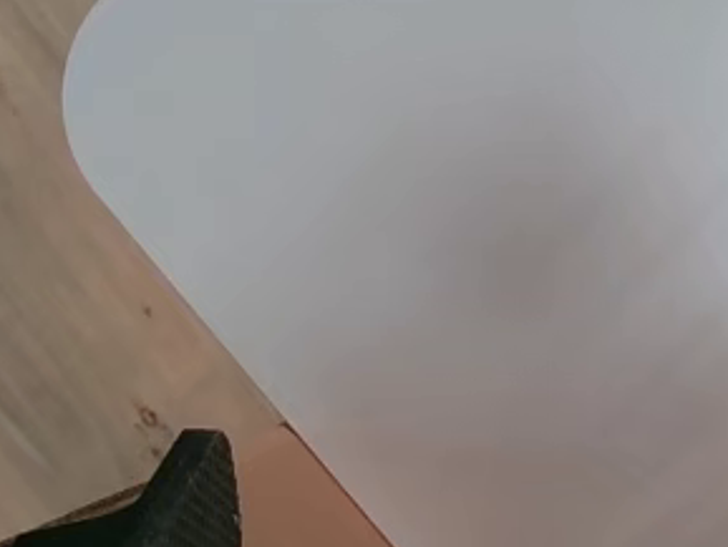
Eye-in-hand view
> Between pixel x=437, y=333 and pixel x=313, y=303, how far is it?
Options: 7cm | 4cm
4cm
> So how far is pixel x=253, y=379 from pixel x=406, y=276?
Options: 11cm | 6cm
6cm
> Please report the distance between the lens and pixel x=406, y=276.
Options: 23cm | 34cm
34cm
> how about pixel x=313, y=303, is it farther than 20cm from the camera
Options: Yes | No
Yes
> Tell me the distance between the camera and pixel x=200, y=162.
Options: 35cm | 17cm
35cm
